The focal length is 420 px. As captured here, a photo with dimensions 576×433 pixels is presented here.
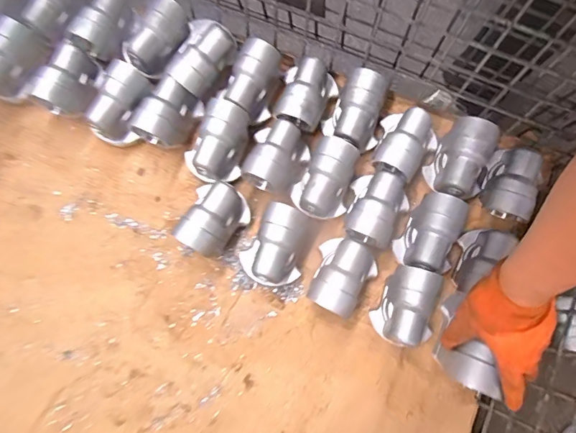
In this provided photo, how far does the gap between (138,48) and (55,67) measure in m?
0.14

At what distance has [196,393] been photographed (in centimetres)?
67.7

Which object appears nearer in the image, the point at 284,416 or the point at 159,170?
the point at 284,416

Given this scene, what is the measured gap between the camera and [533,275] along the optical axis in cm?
38.2

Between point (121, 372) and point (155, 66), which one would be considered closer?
point (121, 372)

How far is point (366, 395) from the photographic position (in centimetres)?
69.6

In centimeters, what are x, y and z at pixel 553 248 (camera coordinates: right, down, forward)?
(22.4, 2.7, 35.7)

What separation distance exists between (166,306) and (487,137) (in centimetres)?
58.2

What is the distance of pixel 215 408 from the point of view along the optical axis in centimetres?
67.3

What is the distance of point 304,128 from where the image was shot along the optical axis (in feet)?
2.37

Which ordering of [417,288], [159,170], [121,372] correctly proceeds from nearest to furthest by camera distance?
[417,288] < [121,372] < [159,170]

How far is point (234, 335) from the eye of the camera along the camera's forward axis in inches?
27.42

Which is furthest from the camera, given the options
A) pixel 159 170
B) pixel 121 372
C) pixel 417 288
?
pixel 159 170

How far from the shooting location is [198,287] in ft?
2.33

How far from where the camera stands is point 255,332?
69.6 centimetres

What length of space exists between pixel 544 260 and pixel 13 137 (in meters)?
0.85

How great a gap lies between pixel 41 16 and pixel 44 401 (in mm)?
683

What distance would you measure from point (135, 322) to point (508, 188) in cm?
64.7

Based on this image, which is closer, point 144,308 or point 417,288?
point 417,288

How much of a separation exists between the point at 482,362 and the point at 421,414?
0.767ft

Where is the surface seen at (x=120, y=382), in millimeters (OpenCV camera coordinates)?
(-272, 269, 685)

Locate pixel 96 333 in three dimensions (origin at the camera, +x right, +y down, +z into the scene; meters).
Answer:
(-0.320, 0.195, 0.705)

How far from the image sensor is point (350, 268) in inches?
25.68
